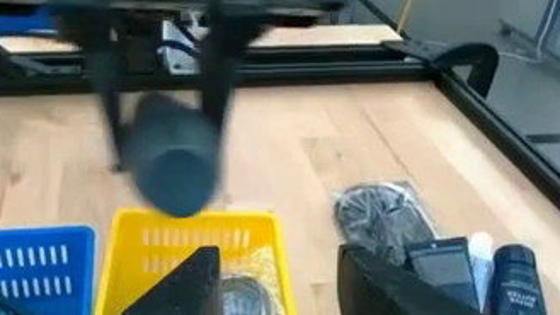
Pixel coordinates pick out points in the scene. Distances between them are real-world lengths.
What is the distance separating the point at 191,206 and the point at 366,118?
430 mm

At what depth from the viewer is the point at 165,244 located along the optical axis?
0.38 metres

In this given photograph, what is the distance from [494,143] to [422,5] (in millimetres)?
3271

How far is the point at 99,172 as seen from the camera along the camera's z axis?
49.2cm

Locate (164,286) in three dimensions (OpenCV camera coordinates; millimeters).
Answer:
(-18, 20, 82)

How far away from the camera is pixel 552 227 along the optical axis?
1.652ft

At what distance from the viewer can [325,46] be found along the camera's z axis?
0.74 metres

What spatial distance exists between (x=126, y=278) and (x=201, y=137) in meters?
0.17

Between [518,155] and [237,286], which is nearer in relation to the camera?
[237,286]

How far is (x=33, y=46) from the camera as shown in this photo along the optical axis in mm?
672

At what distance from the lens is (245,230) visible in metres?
0.38

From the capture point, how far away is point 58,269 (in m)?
0.35

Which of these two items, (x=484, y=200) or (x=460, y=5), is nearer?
(x=484, y=200)

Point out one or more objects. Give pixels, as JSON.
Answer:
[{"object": "clear-wrapped packet", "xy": [247, 310]}]

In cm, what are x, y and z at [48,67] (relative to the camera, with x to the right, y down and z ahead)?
(-25.9, -10.1, 59.6)

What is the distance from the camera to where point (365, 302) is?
0.296ft

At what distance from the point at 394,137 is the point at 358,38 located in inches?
9.85

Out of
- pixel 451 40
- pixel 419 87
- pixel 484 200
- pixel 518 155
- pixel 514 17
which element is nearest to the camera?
pixel 484 200
